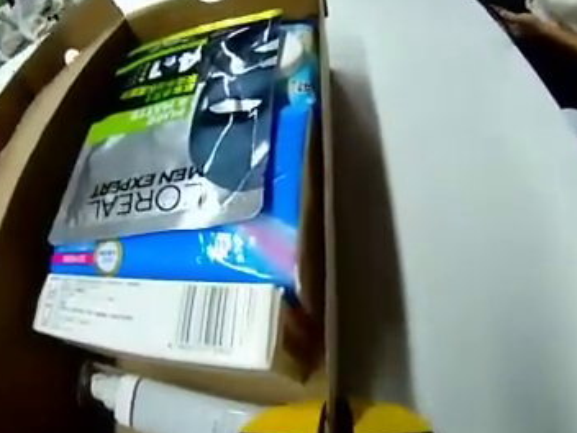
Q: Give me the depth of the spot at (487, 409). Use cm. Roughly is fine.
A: 13 cm
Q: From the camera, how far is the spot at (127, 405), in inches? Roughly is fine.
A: 5 in
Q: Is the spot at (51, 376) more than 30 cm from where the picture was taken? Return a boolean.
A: False
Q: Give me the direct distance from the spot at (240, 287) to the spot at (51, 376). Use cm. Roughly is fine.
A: 13 cm
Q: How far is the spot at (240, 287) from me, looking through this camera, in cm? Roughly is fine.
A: 12 cm
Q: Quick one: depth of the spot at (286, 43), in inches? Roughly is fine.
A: 8 in
